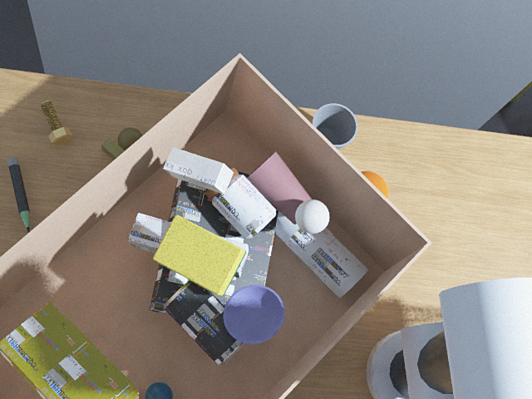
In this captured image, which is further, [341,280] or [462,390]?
[341,280]

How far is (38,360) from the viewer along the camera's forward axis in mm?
1111

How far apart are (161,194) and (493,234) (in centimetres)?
58.4

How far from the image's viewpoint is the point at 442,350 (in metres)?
0.98

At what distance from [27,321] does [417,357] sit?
0.55 metres

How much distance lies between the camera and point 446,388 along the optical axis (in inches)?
42.77

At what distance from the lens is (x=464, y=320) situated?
84.3 cm

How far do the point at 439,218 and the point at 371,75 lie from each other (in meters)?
0.54

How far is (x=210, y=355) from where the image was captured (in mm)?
1202

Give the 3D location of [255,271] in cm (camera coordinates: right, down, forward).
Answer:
(-1.6, 11.2, 130.7)

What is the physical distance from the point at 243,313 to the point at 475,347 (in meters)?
0.45

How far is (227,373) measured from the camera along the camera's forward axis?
1334 millimetres

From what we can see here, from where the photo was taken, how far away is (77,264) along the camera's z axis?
4.412 feet

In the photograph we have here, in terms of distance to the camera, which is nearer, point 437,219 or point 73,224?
point 73,224

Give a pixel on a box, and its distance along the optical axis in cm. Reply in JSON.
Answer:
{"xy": [198, 170], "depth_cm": 121.1}

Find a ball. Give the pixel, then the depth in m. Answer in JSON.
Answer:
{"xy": [312, 216], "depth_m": 1.241}

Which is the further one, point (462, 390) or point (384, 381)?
point (384, 381)

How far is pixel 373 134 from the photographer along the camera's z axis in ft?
4.89

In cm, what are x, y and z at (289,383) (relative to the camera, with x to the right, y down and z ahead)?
(3.3, 25.8, 117.0)
